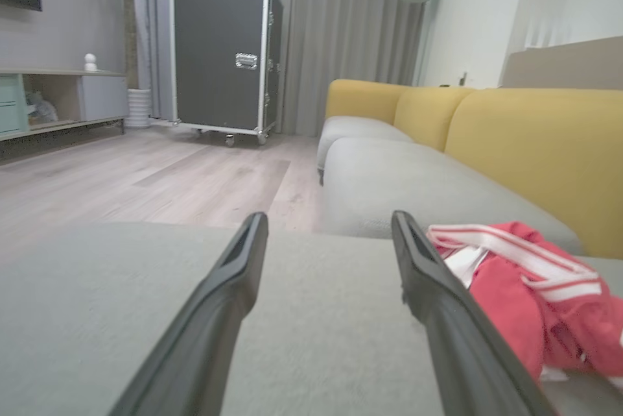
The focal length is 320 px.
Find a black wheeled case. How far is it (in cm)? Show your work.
Position in the image: (223, 52)
Opposite edges: (171, 54), (268, 53)
Size in pixels = √((268 − 171)² + (54 − 53)²) = 97 px
Actual size ≈ 73.8 cm
Depth = focal length × actual size ÷ size in pixels = 320 × 73.8 ÷ 97 = 243.5 cm
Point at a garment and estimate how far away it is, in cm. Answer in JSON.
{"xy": [548, 312], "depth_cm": 24.5}
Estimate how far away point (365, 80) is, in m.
3.544
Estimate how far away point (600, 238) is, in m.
0.703
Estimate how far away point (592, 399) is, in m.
0.231
